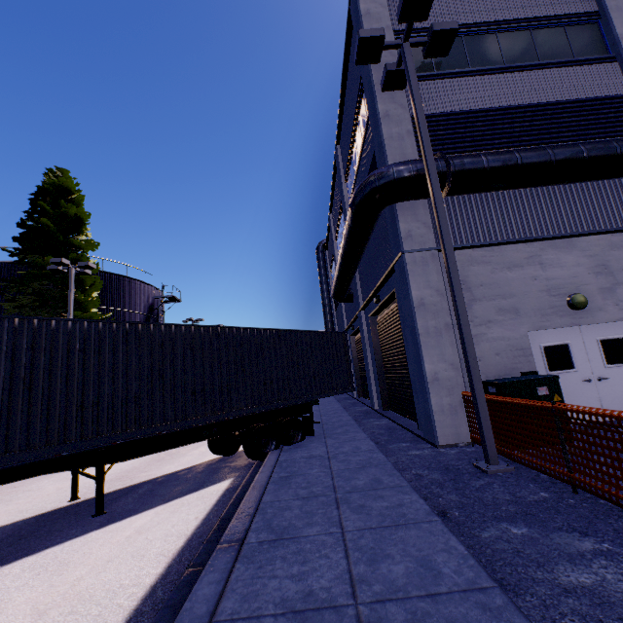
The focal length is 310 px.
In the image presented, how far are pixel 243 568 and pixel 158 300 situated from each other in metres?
31.8

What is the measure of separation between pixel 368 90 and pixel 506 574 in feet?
39.8

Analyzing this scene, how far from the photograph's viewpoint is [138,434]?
6.37 metres

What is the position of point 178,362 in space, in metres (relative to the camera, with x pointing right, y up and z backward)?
(-3.13, -1.20, -7.34)

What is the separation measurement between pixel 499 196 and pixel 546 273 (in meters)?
2.56

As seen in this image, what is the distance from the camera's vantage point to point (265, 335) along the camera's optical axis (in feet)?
31.3

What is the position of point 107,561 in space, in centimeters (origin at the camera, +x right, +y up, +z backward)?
(-285, -349, -436)

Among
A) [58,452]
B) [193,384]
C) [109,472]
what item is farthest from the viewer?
[109,472]

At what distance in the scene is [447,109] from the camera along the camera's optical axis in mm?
9703

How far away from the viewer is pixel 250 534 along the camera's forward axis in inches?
161

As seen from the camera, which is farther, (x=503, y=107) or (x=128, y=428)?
(x=503, y=107)

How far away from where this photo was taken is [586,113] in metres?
9.64

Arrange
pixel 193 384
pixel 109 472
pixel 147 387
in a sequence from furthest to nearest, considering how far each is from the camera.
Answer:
pixel 109 472
pixel 193 384
pixel 147 387

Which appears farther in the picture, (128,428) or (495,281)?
(495,281)

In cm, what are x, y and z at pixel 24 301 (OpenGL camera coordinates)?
(-1789, 64, -1944)

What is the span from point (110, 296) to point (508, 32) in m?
28.9

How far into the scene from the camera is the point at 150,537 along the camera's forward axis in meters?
4.91

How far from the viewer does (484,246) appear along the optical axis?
8.74 m

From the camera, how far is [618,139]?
786 centimetres

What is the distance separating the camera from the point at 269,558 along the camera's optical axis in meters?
3.51

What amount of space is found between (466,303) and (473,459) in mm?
3972

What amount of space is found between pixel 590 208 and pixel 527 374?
5.36 metres

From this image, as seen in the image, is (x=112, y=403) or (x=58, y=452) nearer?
(x=58, y=452)
